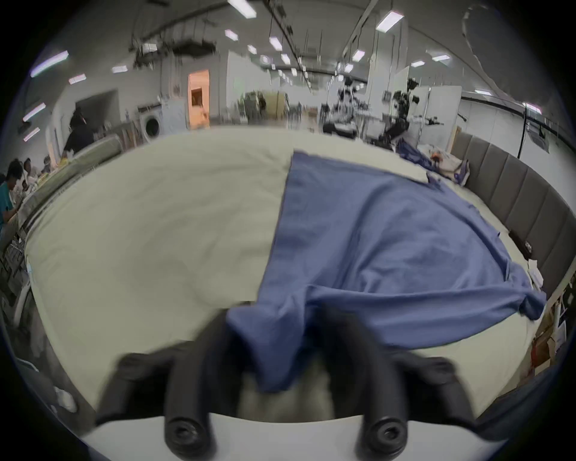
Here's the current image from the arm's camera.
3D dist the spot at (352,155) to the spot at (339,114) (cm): 376.7
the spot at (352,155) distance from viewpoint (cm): 51.7
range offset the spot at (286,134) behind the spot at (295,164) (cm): 38.2
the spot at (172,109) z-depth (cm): 175.9
